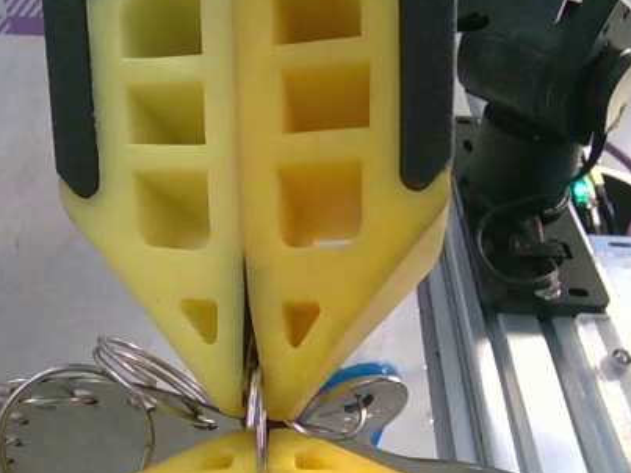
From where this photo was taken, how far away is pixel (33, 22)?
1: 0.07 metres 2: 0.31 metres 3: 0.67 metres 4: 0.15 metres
3
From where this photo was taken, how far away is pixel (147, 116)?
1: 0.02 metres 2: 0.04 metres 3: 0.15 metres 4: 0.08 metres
4
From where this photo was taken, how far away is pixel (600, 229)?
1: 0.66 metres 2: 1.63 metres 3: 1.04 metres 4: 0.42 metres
4
